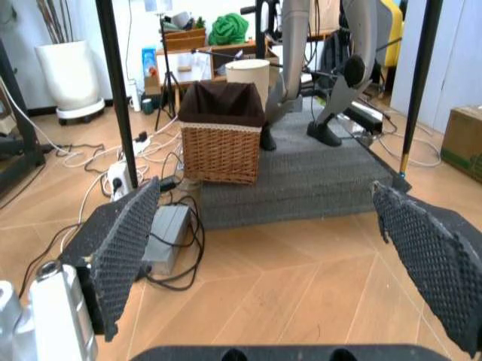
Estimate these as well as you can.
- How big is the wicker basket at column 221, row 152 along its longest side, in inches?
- 11.2 inches.
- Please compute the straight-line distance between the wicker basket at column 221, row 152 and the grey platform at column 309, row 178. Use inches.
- 14.3 inches.
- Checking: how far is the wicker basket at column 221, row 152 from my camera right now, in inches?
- 36.5 inches.
